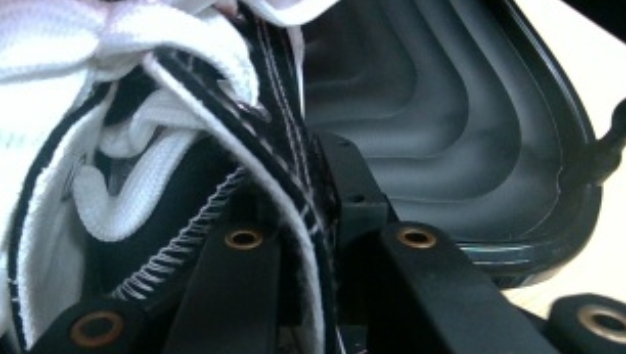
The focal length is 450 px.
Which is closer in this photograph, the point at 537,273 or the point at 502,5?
the point at 537,273

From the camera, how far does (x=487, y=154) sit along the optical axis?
223mm

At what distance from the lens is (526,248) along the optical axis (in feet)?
0.660

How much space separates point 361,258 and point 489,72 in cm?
17.1

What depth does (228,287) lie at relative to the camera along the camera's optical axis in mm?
66

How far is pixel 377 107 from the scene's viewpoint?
22.4cm

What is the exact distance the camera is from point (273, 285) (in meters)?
0.067

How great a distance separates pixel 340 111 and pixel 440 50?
0.186ft

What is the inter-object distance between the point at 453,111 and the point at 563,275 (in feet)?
0.523

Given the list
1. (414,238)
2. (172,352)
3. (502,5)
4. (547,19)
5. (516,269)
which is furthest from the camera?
(547,19)

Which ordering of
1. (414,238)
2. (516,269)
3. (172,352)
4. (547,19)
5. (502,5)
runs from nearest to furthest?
(172,352) < (414,238) < (516,269) < (502,5) < (547,19)

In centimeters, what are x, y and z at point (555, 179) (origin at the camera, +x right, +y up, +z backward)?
(11.3, -0.1, -22.0)

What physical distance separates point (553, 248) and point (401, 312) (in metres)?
0.162

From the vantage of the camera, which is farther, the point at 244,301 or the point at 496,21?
the point at 496,21

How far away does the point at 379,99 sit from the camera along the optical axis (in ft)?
0.736

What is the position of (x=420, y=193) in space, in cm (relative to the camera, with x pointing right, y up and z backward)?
(5.1, -0.8, -21.9)

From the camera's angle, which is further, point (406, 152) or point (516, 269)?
point (406, 152)

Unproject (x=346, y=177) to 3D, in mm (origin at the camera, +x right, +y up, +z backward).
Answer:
(7, 0, -93)

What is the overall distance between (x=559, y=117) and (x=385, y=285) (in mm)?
185

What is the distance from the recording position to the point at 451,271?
0.233ft

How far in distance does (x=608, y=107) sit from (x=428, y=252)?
0.406 meters

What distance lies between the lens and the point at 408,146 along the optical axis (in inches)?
8.74

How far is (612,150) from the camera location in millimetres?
200
